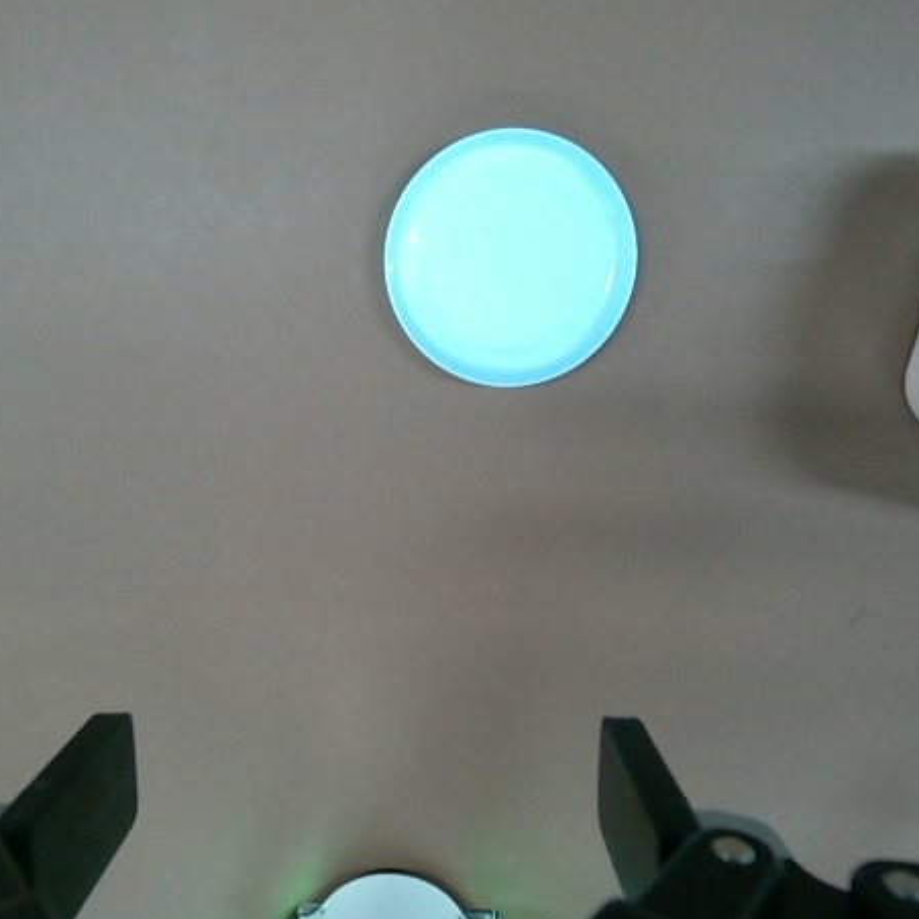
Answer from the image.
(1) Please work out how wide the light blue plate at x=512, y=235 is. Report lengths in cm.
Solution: roughly 18.5 centimeters
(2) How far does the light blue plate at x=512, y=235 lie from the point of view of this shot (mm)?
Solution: Somewhere near 588 millimeters.
